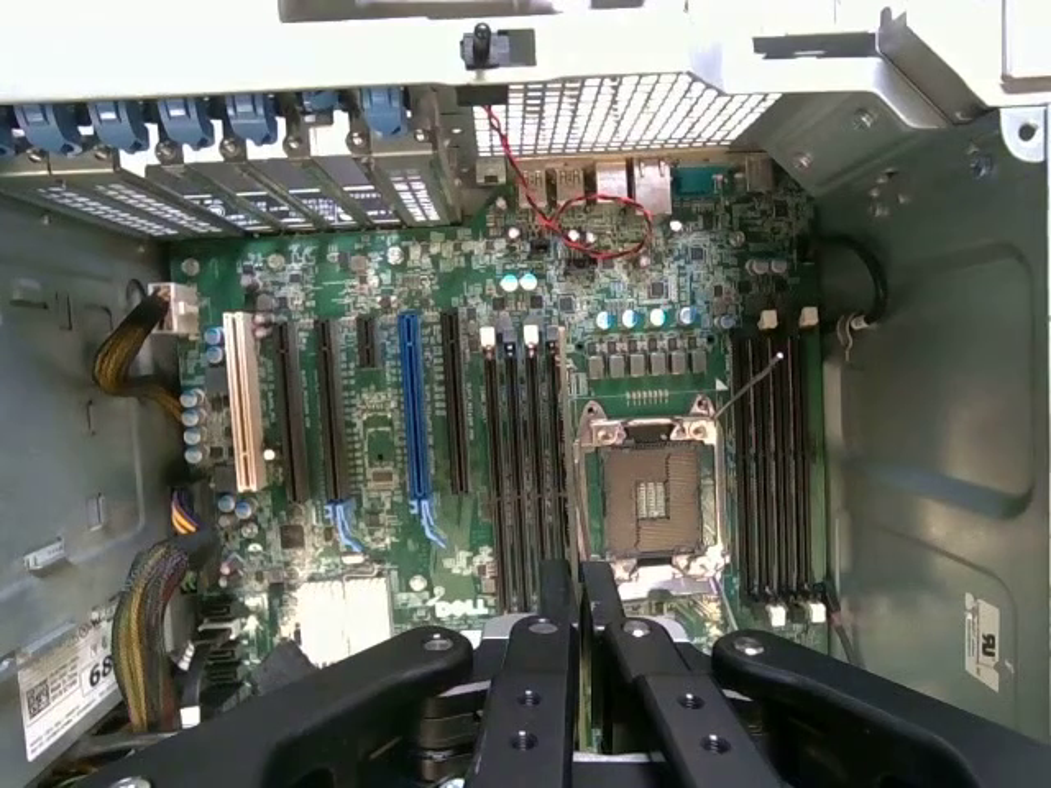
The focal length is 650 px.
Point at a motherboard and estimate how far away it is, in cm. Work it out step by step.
Pixel: (429, 411)
Edge pixels: (185, 428), (820, 406)
Size in pixels = sqrt((820 - 185)**2 + (428 - 406)**2) = 635 px
Actual size ~ 32.0 cm
Distance from the camera = focal length * actual size / size in pixels = 650 * 32.0 / 635 = 32.8 cm
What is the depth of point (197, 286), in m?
0.318
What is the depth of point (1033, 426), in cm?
19.1
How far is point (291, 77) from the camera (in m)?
0.167
